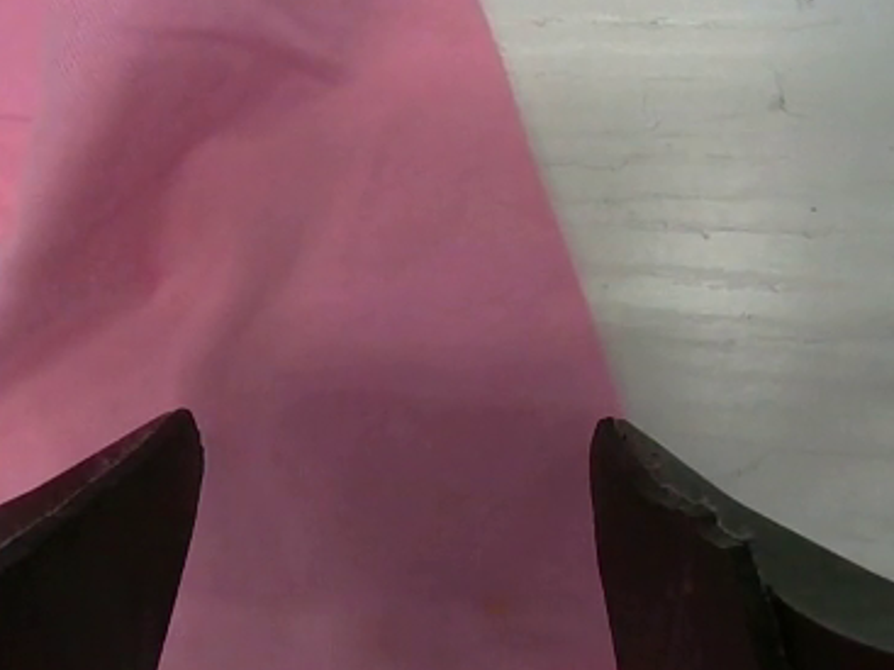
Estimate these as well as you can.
sideways move needed to align with the pink cloth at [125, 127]? (Unit: millimetres) Format: JSON Use signs: + is right.

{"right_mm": -39}

How far does the arm still need to advance before the fingertips are even with the pink cloth? (Unit: millimetres) Format: JSON

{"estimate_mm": 29}

